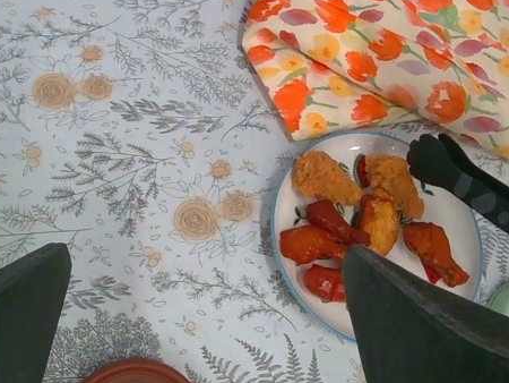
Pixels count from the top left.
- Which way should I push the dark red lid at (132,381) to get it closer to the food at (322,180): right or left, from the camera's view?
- right
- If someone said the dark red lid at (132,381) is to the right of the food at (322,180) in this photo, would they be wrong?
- yes
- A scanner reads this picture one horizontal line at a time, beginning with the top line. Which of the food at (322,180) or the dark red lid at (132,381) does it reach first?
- the food
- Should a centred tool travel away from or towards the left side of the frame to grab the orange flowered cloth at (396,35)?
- away from
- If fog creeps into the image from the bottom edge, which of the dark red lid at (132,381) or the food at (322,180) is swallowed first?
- the dark red lid
